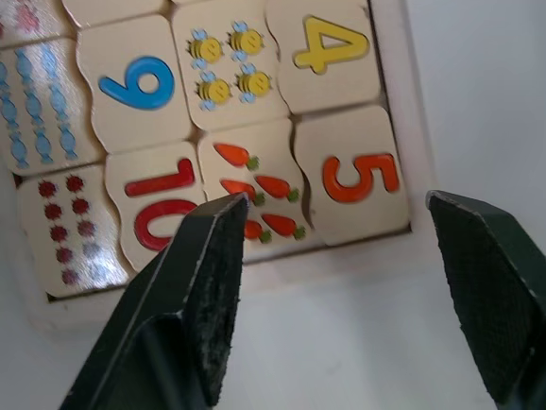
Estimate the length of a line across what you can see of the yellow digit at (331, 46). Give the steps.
Actual size ~ 1.4 cm
Edge pixels: (323, 73), (339, 25)
Size in pixels = sqrt((339 - 323)**2 + (73 - 25)**2) = 51 px
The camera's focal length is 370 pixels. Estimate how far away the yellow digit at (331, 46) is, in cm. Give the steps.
Depth = focal length * actual size / size in pixels = 370 * 1.4 / 51 = 10.2 cm
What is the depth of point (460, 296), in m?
0.09
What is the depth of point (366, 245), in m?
0.11
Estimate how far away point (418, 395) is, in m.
0.12
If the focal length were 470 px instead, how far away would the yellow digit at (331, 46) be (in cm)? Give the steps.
Depth = focal length * actual size / size in pixels = 470 * 1.4 / 51 = 12.9 cm
